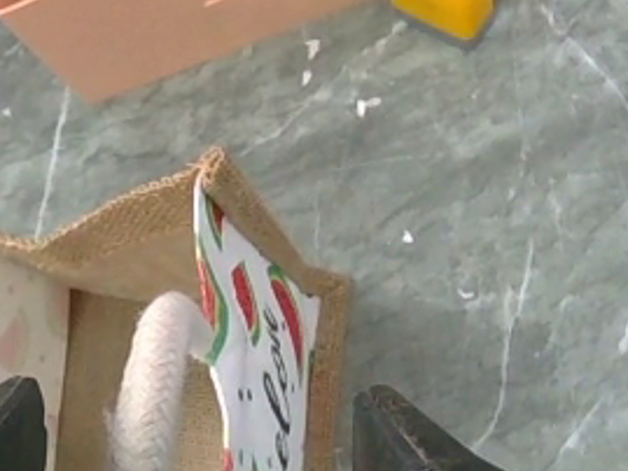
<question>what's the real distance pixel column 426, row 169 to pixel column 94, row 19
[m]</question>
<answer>0.160 metres</answer>
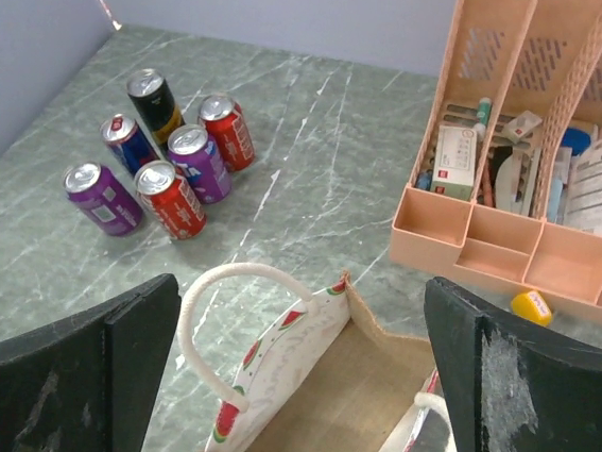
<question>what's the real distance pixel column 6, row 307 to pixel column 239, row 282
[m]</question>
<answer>0.339 metres</answer>
